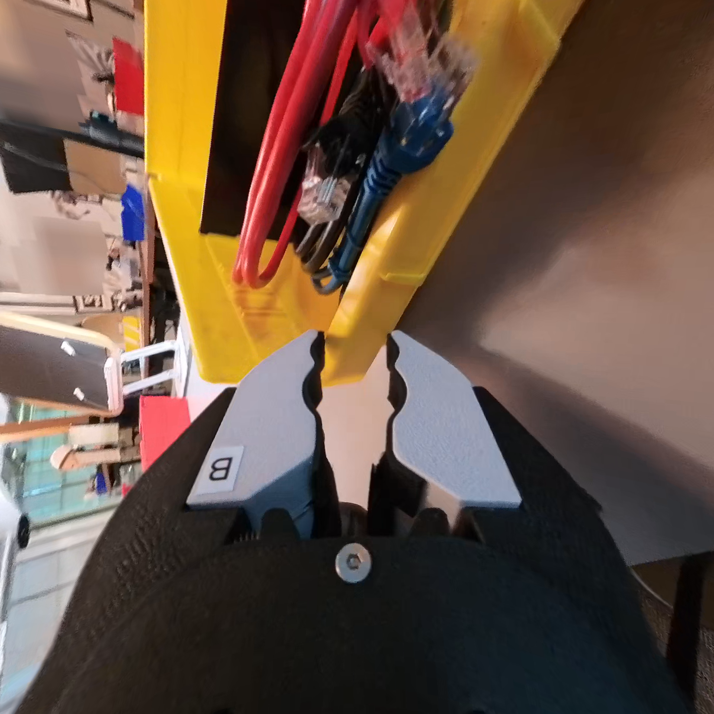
Query: Using depth, how far is the surface at <243, 443> from the surface at <289, 379>? I need it in metres.
Result: I get 0.03m.
Query: Quick one: depth of the surface at <289, 379>? I need it in metres.
Result: Somewhere near 0.10m.
Query: Tell me the distance from the camera to the surface at <243, 443>. I need it in metres.
Result: I'd estimate 0.08m.
Query: please estimate depth for the surface at <3, 298>
I need it in metres.
Result: The camera is 4.15m from the surface at <3, 298>.
